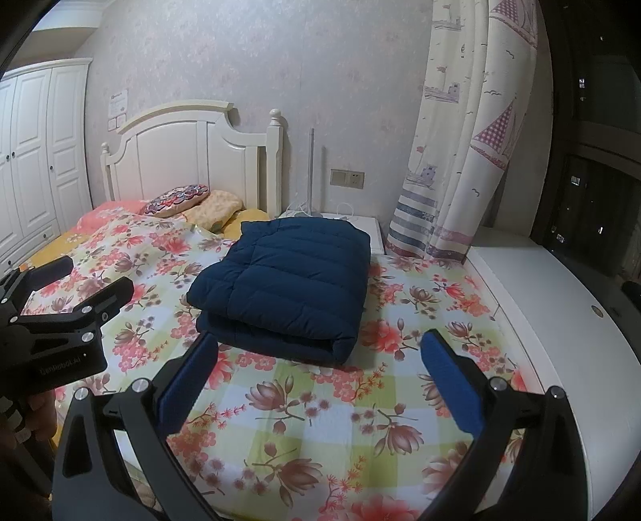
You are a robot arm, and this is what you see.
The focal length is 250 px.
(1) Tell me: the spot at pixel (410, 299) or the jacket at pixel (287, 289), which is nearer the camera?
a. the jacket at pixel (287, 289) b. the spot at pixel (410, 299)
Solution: a
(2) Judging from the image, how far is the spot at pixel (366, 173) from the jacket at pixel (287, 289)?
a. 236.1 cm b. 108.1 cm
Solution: b
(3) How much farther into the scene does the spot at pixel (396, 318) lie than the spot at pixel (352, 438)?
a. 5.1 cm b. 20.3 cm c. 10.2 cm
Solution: b
